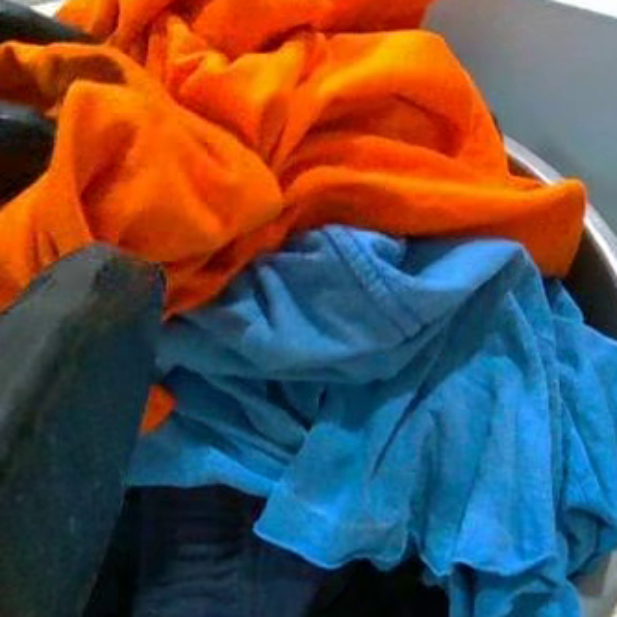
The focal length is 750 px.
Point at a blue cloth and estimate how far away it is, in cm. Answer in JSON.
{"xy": [415, 395], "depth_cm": 26.2}
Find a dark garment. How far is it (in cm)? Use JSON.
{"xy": [197, 608], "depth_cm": 24.9}
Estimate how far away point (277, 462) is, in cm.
25.3
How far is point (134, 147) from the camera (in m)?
0.193
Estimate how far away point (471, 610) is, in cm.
25.0
